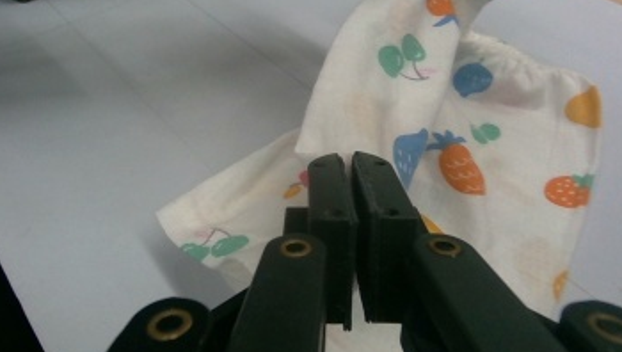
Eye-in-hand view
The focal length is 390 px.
The point seen at (484, 118) — depth? A rough figure will do.
26 cm.
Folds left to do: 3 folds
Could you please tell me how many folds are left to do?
3 folds
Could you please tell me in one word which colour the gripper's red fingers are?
Black
Work out how far the surface at (116, 109) is from the camera's viewpoint. A rough figure will do.
25 cm.
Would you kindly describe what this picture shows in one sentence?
A black robotic gripper is positioned over a piece of white fabric printed with colourful fruit.
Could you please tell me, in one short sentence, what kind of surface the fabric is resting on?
It is resting on a smooth, pale grey or white surface.
